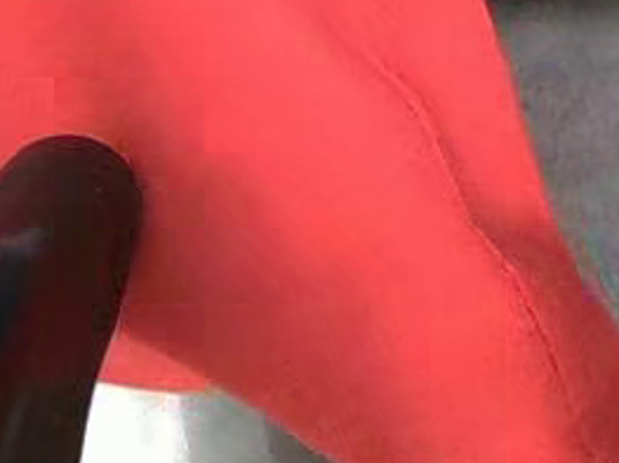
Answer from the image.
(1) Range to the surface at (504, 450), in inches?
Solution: 3.7 in
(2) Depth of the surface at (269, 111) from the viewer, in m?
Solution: 0.093 m
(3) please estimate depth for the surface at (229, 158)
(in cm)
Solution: 9.6 cm
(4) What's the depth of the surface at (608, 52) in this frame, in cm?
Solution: 20.3 cm
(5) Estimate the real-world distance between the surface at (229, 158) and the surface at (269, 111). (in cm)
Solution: 0.7 cm
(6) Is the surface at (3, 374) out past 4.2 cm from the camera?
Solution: Yes
